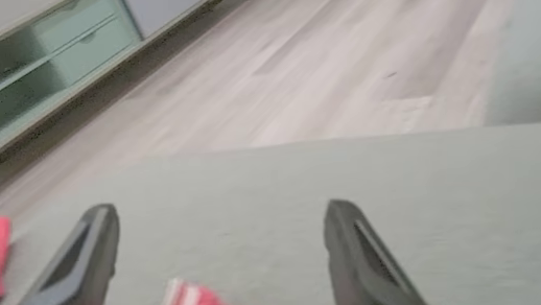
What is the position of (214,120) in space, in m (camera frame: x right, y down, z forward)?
(-0.177, -0.099, 1.627)

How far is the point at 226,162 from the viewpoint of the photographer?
457mm

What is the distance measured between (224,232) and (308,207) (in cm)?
5.9

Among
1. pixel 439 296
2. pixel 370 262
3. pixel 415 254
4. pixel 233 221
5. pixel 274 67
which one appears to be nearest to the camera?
pixel 370 262

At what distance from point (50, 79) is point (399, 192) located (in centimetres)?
207.9

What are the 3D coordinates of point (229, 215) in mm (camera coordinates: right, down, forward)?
(-29, 45, 362)

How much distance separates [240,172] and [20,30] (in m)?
1.940

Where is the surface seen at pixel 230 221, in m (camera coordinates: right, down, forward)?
(-0.028, 0.048, 0.352)

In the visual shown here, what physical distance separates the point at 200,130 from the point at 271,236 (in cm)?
132.0

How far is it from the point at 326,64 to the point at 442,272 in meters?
1.467

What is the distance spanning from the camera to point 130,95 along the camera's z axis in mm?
2292

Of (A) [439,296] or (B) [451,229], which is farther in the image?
(B) [451,229]

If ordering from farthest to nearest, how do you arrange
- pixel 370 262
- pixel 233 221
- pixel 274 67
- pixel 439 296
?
pixel 274 67
pixel 233 221
pixel 439 296
pixel 370 262

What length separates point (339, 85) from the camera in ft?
4.852

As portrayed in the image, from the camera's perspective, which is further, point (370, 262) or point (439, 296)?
point (439, 296)

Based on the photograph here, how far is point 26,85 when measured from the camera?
217.5cm

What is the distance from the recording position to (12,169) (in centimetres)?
205.9

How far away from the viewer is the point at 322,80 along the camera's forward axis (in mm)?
1557

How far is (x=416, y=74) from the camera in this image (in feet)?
4.429

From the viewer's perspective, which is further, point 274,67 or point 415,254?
point 274,67

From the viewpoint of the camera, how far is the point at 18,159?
2130 mm

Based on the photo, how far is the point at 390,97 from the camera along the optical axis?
129.1cm

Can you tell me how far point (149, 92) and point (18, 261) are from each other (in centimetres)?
184.3
